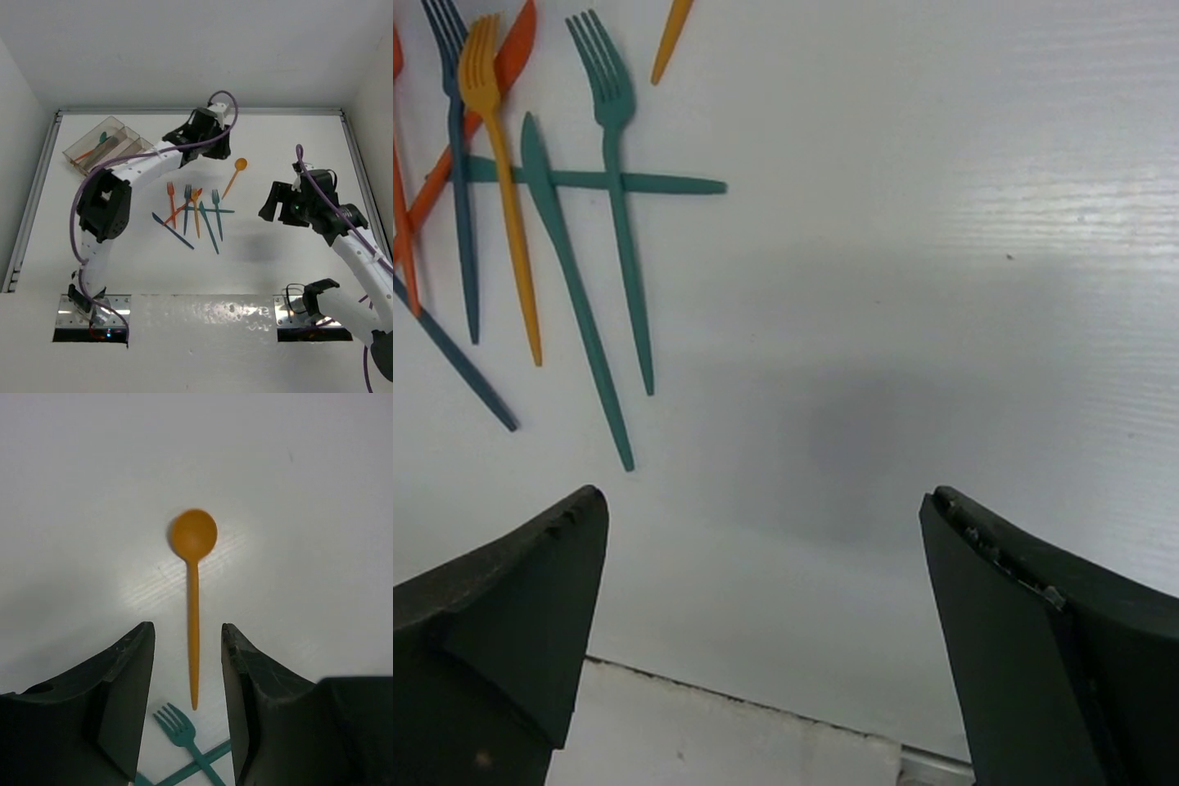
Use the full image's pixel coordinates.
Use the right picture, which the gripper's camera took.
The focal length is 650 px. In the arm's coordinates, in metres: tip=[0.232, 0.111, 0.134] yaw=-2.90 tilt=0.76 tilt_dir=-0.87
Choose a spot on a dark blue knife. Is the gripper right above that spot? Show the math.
Dark blue knife: at (426, 321)
Where the gripper would land: (897, 393)
Error right in the image ~ -0.276 m
Error up in the image ~ 0.028 m
Image right, in the arm's axes = (cos(yaw), sin(yaw)) = (cos(-2.90), sin(-2.90)) = (-0.971, -0.239)
Image up, in the arm's axes = (-sin(yaw), cos(yaw)) = (0.239, -0.971)
Move = error right * image right + error up * image up = -0.276 * (-0.971, -0.239) + 0.028 * (0.239, -0.971) = (0.275, 0.039) m
New position = tip + move = (0.232, 0.111) + (0.275, 0.039) = (0.507, 0.150) m
Distance to move = sqrt(0.275**2 + 0.039**2) = 0.278 m
Lined up (within 0.02 m)? 0.278 >= 0.02, so no
